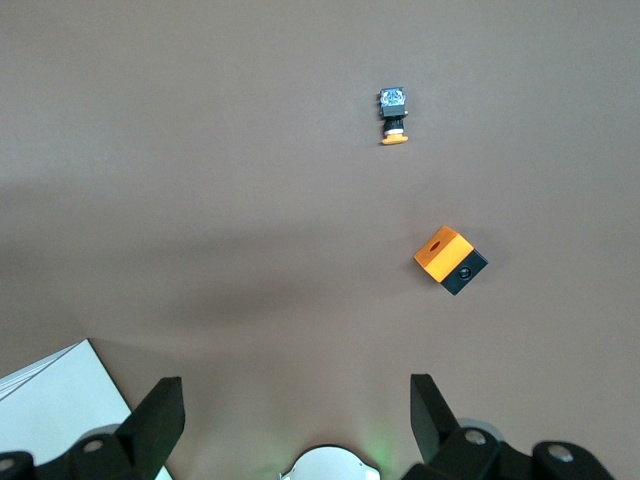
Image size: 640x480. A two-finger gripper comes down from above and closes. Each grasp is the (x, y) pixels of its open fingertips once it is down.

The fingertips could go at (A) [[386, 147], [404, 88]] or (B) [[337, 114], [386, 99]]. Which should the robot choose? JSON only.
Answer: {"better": "A", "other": "finger_hits_object"}

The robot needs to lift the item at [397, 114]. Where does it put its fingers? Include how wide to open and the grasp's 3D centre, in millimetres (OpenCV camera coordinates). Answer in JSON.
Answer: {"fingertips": [[375, 119], [415, 114]], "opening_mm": 62, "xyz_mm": [111, -189, 587]}

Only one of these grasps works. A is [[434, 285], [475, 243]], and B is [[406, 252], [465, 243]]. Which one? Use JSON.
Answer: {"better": "A", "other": "finger_hits_object"}

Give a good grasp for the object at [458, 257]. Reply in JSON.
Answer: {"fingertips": [[429, 280], [470, 238]]}

